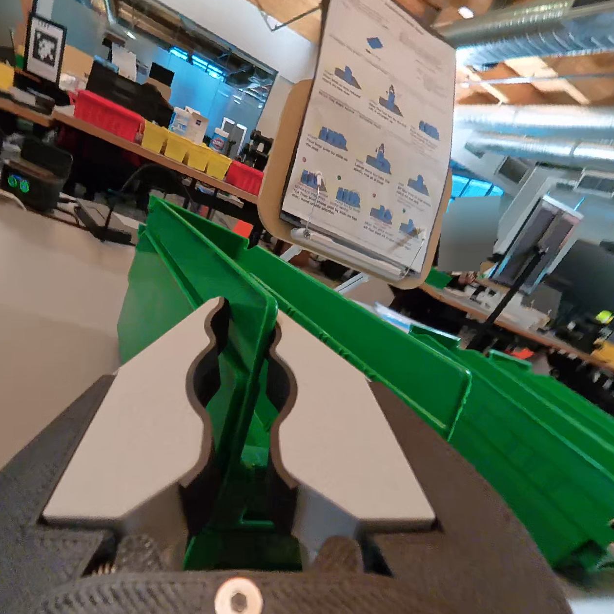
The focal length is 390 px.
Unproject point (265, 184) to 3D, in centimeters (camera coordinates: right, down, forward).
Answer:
(-6.6, -17.2, 57.3)

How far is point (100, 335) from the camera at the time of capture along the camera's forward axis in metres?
0.348

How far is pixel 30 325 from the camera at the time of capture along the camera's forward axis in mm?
308

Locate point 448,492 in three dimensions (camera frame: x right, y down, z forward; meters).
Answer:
(0.024, 0.032, 0.071)

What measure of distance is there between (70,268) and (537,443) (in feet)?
1.751

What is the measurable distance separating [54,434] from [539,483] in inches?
17.51

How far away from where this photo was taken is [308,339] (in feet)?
0.360

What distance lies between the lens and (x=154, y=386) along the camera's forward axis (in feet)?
0.279

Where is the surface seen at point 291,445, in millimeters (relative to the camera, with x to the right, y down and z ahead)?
(-4, 27, 75)

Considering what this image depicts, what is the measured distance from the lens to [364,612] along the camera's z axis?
0.048 meters

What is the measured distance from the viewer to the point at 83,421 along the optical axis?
0.241ft

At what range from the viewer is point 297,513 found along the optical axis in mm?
69

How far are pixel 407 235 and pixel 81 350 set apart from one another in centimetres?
54.5

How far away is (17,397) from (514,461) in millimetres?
450

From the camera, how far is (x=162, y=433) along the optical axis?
74 mm

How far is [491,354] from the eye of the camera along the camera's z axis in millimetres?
655
